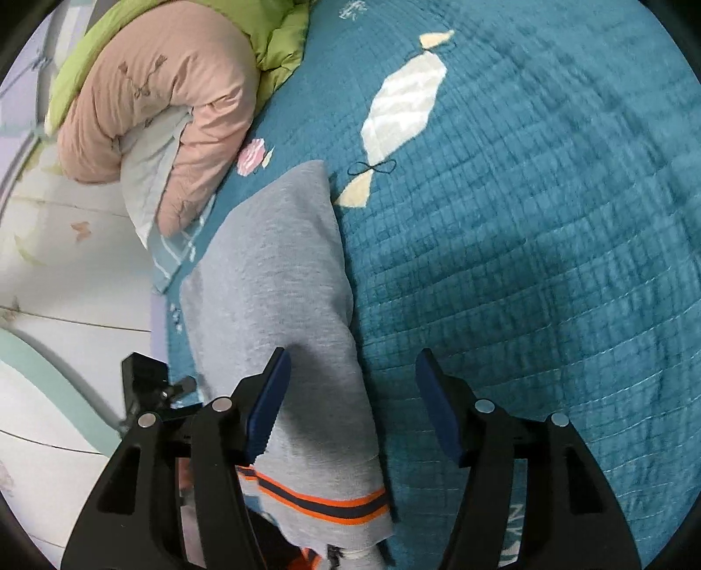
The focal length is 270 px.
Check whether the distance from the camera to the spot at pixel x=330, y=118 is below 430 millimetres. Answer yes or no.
yes
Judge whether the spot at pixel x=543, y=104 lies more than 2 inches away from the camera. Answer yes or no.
yes
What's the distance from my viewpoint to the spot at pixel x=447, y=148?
13.3 centimetres
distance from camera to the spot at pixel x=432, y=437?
12.2 centimetres
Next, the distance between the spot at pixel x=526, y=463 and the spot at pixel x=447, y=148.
16.8 centimetres
